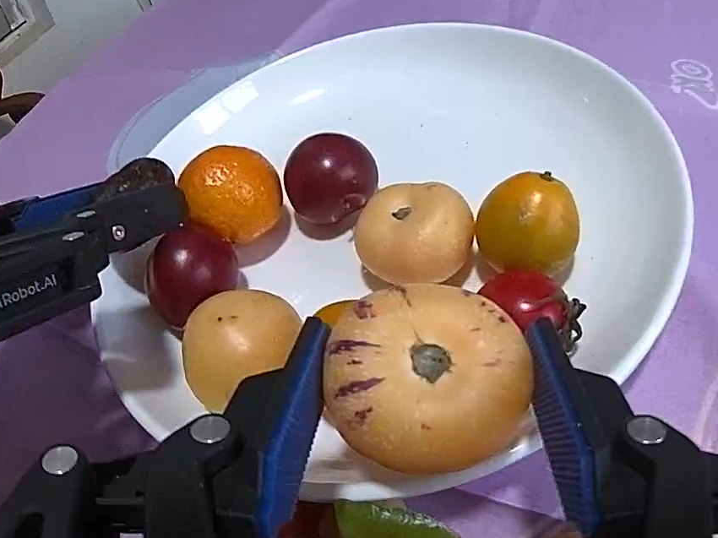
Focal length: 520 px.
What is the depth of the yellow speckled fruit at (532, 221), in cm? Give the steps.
True size ~ 3.6 cm
Edge pixels: (477, 216), (580, 227)
Size in pixels = sqrt((580 - 477)**2 + (227 - 216)**2) = 104 px
Distance from the camera = focal length * true size / size in pixels = 520 * 3.6 / 104 = 18.0 cm
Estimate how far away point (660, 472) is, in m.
0.064
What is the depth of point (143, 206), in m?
0.168
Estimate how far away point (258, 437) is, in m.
0.075
